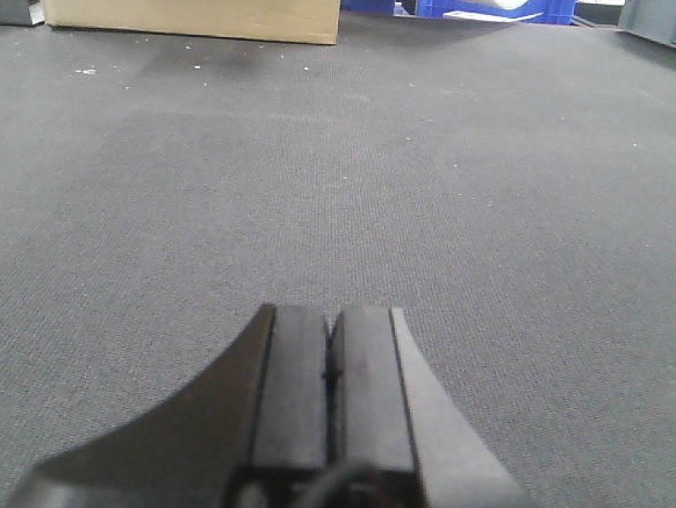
In the actual world, the spot at 170,158 is how far from the spot at 409,57, in millimeters? Use a full sentence.
Answer: The distance from the spot at 170,158 to the spot at 409,57 is 535 millimeters.
Who is nearer to the camera, the spot at 235,330 or the spot at 170,158? Use a full sentence.
Answer: Of the spot at 235,330 and the spot at 170,158, the one in front from the camera's view is the spot at 235,330.
how far away is the spot at 20,378 from the camera in this shot
In millimeters, please. Use a full sentence.
Answer: Along the camera's viewing axis, the spot at 20,378 is 269 millimeters out.
